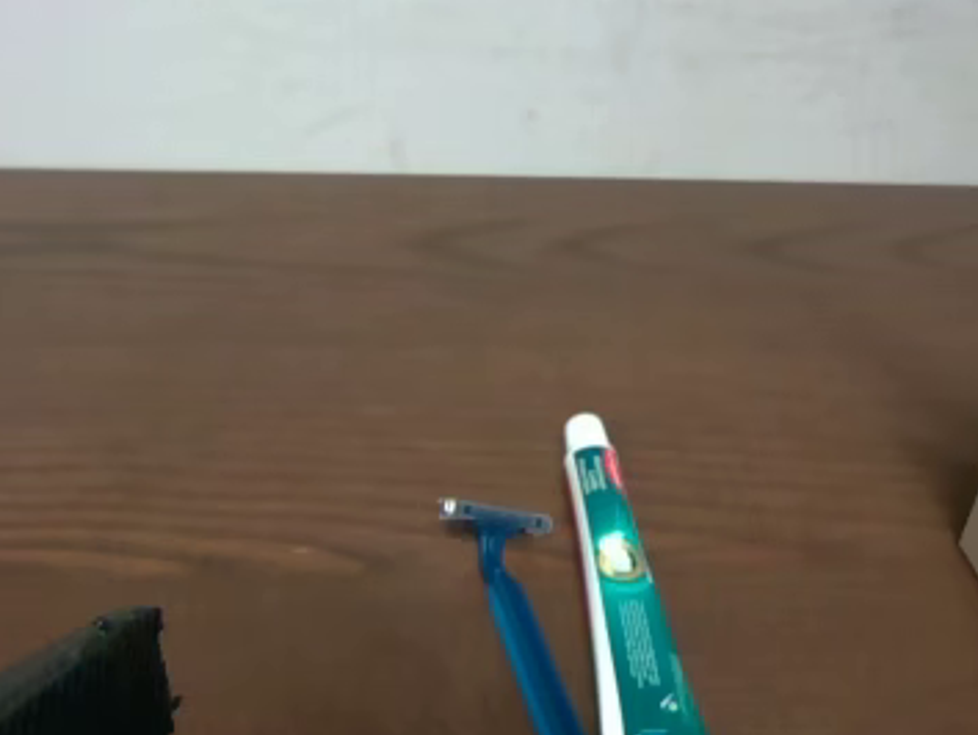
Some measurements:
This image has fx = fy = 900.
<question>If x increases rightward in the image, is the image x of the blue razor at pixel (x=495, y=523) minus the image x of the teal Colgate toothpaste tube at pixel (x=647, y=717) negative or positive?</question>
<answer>negative</answer>
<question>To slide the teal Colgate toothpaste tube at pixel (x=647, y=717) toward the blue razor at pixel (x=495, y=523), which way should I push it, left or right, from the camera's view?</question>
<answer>left</answer>
